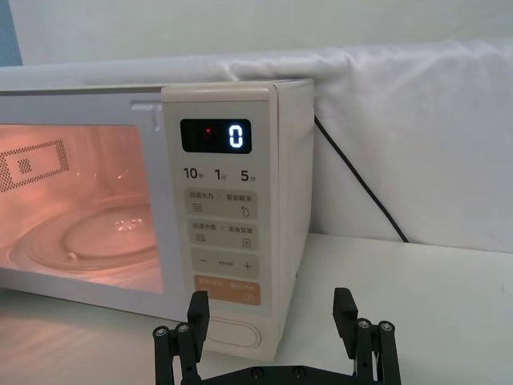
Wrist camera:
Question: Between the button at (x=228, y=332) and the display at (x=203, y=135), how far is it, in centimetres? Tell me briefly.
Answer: 17.7 cm or so.

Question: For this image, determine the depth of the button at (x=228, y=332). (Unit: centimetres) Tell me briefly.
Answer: 28.4 cm or so.

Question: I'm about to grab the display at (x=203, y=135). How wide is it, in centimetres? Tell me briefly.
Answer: About 2.3 cm, judging by the image.

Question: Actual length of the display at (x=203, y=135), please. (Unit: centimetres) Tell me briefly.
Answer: That's around 5.2 cm.

